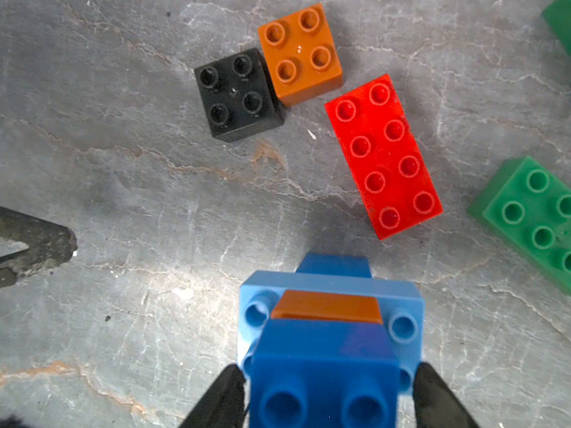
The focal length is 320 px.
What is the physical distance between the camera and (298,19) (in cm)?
13.6

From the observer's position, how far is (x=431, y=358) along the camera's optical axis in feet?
0.524

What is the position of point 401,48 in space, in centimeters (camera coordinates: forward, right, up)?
(15.0, 5.9, 7.8)

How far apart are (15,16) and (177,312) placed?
0.174 meters

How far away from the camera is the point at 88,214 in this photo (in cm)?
19.1

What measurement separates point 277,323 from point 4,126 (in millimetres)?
200

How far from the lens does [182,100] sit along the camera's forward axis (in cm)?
17.5

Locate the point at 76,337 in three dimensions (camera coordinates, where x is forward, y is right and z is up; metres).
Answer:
(0.198, -0.113, -0.063)

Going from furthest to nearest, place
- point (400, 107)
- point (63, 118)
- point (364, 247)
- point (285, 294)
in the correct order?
point (63, 118) > point (364, 247) > point (400, 107) > point (285, 294)

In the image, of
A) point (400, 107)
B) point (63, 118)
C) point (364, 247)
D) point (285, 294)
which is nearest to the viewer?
point (285, 294)

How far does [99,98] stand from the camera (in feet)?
0.605

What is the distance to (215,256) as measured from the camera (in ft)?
0.586

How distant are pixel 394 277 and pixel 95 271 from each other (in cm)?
16.2

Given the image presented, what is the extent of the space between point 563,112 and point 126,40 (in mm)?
227

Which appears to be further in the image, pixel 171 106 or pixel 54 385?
pixel 54 385

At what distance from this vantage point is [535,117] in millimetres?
140

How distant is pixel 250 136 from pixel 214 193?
0.034 meters

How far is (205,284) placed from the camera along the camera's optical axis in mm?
181

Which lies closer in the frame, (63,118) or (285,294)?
(285,294)

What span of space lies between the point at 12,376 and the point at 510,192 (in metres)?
0.280

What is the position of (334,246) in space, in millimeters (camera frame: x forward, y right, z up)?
(165, 26, -15)

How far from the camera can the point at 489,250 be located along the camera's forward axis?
15.0 centimetres

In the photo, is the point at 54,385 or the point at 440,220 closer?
the point at 440,220
